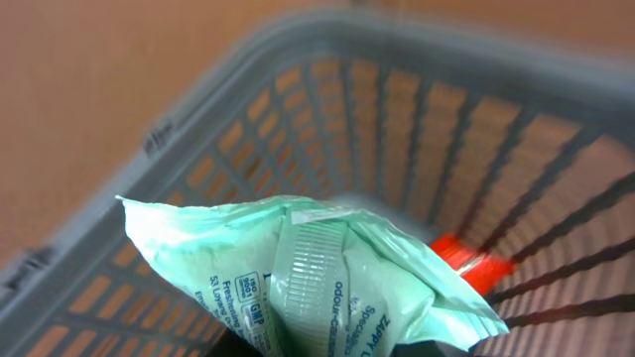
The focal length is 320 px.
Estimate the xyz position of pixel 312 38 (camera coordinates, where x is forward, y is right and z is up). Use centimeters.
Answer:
(25.5, -0.5, 11.2)

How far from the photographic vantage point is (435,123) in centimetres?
26.8

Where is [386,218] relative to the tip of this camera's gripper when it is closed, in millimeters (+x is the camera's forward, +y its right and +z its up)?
(329, 90, -18)

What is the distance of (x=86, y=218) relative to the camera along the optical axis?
0.625 feet

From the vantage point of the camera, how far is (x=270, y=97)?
0.270 m

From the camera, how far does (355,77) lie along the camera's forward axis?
27.9 centimetres

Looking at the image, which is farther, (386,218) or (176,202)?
(386,218)

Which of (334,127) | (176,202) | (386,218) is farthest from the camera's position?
(386,218)

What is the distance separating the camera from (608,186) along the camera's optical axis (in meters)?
0.196

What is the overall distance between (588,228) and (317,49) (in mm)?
234

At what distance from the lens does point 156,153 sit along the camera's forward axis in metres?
0.207

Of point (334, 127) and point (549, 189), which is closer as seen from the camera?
point (549, 189)

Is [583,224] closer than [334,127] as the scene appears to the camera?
Yes

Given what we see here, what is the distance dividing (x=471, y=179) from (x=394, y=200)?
122 mm

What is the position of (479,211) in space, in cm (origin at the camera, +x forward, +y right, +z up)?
(31.7, 15.9, -3.2)

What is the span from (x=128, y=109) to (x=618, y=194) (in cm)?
41.4

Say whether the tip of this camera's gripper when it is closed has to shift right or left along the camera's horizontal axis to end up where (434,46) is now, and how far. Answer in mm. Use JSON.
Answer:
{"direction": "right", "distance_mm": 79}

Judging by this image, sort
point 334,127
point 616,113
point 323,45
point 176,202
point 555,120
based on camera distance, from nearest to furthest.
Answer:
point 616,113 → point 555,120 → point 176,202 → point 323,45 → point 334,127

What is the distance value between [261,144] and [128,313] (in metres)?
0.169

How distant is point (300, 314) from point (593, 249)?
0.225 m

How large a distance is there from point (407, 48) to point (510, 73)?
70 millimetres

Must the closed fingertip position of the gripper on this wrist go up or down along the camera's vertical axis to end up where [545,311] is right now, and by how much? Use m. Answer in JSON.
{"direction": "down", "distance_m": 0.061}

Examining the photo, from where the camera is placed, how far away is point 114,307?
0.229 metres

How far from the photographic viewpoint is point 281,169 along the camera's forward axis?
329 millimetres

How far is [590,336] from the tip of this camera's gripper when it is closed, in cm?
17.5

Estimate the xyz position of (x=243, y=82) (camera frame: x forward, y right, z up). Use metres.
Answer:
(0.240, -0.056, 0.072)

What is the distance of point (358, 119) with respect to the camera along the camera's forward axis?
32.1 cm
